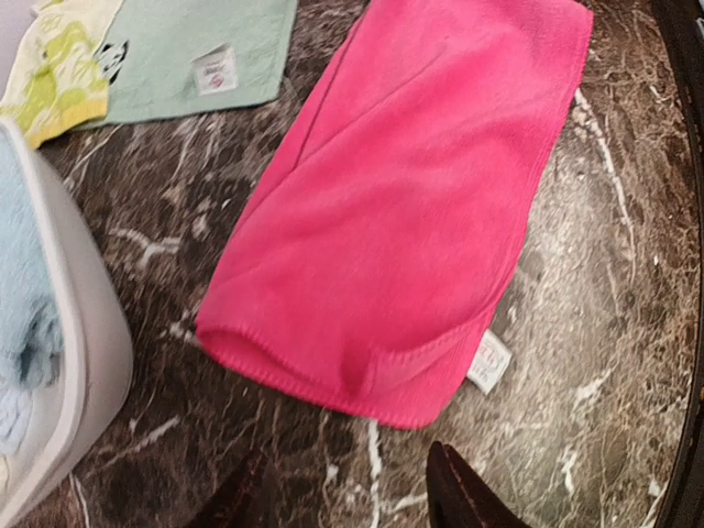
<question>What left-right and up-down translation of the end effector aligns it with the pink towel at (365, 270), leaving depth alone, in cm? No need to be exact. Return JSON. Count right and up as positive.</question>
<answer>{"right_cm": 1, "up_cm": 1}</answer>
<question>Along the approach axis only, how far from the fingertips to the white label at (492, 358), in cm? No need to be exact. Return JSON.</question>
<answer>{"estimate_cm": 9}</answer>
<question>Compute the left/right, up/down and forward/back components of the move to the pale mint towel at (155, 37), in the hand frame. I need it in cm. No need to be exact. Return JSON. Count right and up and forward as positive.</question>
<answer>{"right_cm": -17, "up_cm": 16, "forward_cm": 26}</answer>
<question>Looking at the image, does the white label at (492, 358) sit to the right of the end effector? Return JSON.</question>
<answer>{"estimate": true}</answer>
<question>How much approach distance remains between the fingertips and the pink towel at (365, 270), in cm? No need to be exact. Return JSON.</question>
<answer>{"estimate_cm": 10}</answer>
